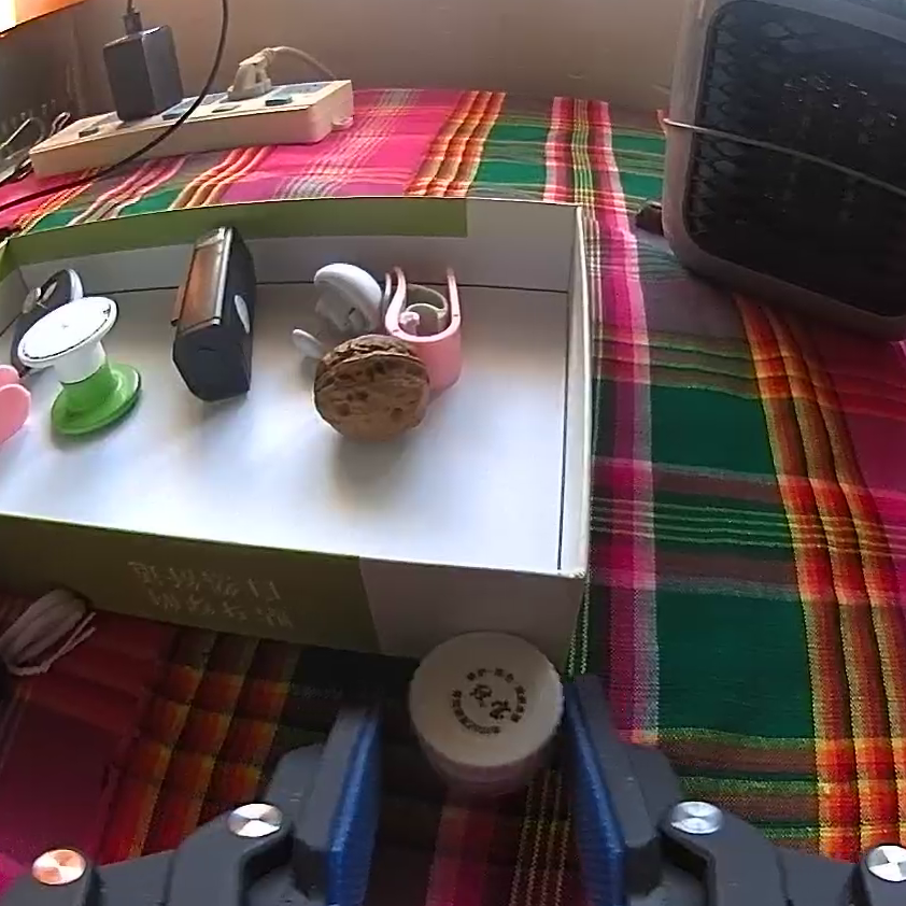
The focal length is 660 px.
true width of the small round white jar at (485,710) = 26 millimeters
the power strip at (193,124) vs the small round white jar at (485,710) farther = the power strip
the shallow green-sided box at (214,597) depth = 125 millimeters
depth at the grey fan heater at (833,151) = 164 millimeters
